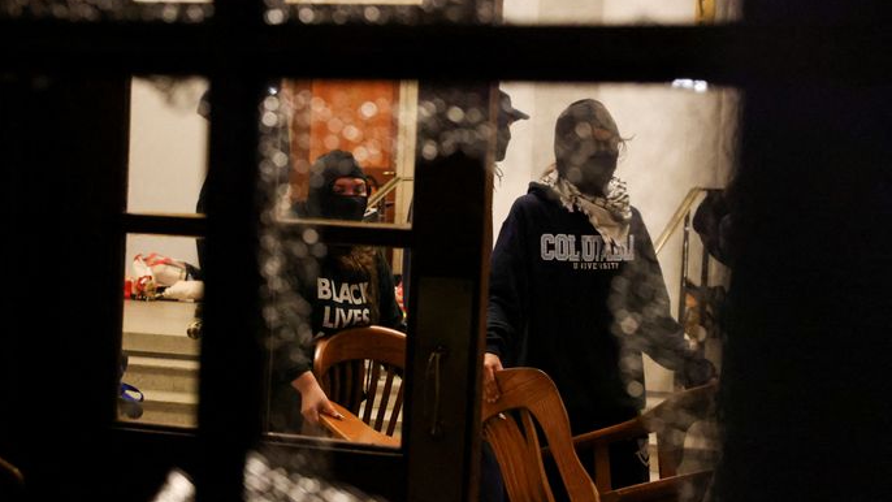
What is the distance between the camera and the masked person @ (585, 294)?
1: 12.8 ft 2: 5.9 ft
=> 1
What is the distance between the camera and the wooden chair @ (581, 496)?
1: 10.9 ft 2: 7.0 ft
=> 1
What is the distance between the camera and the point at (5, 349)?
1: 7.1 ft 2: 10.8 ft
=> 2
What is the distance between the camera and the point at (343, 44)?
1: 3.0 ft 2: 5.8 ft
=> 2
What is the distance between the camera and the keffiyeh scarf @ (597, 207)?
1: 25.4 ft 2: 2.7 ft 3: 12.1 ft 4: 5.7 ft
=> 3
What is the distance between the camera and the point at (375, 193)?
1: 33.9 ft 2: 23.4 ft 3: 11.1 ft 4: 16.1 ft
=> 3
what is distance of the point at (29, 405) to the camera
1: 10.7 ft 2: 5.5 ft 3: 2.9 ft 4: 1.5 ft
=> 1
